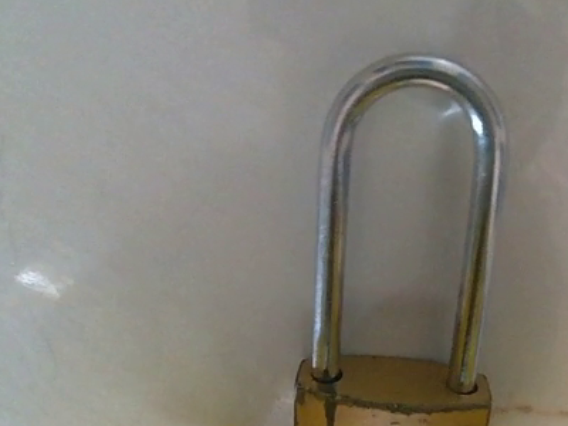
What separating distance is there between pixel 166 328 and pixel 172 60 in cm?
4.2

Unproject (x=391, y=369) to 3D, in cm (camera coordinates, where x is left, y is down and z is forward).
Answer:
(-1.7, 2.5, 8.6)

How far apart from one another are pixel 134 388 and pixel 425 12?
7.5 centimetres

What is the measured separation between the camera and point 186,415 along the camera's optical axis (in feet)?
0.319

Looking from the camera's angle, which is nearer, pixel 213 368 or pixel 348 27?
pixel 348 27

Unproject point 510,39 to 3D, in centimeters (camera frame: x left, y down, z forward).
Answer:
(-2.9, -2.2, 7.0)

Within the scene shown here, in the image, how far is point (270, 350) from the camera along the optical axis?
3.57 inches

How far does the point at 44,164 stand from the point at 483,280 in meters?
0.065

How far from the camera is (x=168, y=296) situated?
8.9 cm

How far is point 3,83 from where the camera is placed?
0.264 ft

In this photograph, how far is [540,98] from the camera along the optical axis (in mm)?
72

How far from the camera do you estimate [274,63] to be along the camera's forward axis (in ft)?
0.246

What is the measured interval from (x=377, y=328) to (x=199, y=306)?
0.093 feet

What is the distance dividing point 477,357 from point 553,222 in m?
0.023

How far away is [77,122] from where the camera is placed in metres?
0.081

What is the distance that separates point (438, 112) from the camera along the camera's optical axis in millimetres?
75

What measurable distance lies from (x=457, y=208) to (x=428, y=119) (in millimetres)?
14

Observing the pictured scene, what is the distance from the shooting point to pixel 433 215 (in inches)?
3.13

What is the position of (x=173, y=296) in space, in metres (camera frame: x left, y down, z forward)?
(0.017, 0.013, 0.089)
